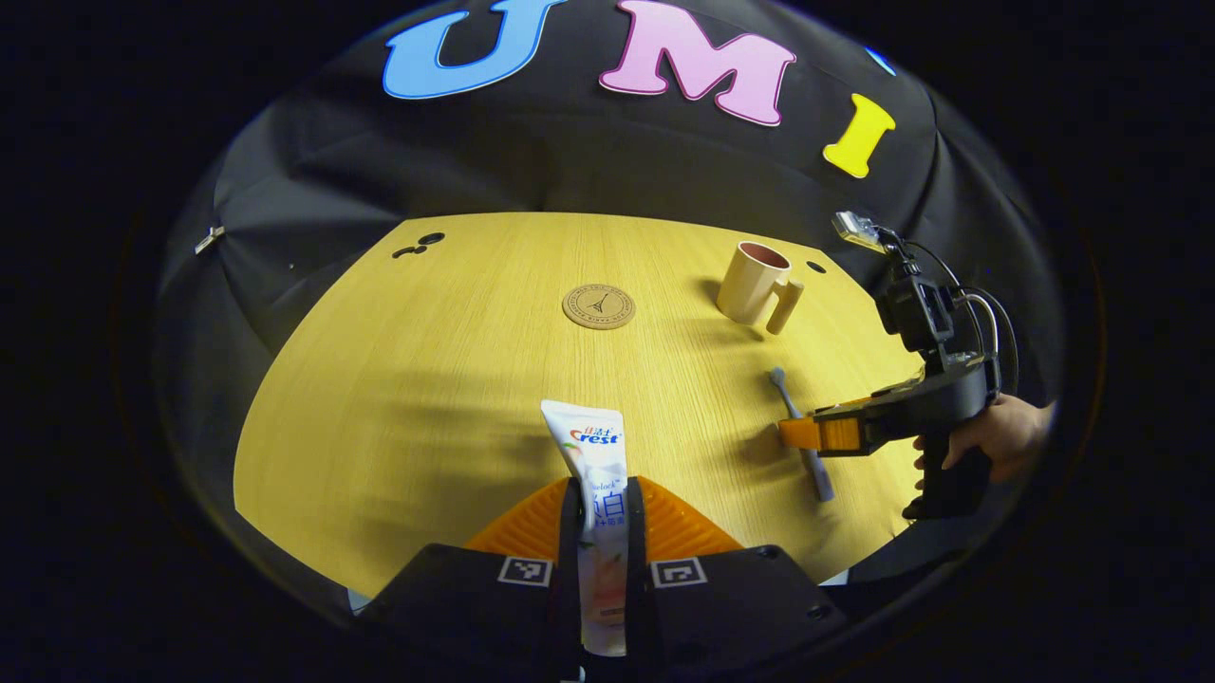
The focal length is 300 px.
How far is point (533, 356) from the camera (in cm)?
30.9
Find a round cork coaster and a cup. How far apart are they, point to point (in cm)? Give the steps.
Round cork coaster: at (598, 306), depth ~ 38.0 cm
Cup: at (755, 284), depth ~ 34.5 cm
Gap across the image ~ 20.1 cm
Depth gap = 38.0 - 34.5 = 3.5 cm
Distance = sqrt(gap across the image**2 + depth gap**2) = sqrt(20.1**2 + 3.5**2) = 20.4 cm
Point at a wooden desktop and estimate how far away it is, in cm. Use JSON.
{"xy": [427, 379], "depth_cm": 26.6}
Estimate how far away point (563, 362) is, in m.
0.31
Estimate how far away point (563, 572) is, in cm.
6.5
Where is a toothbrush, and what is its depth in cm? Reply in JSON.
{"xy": [820, 480], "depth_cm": 22.0}
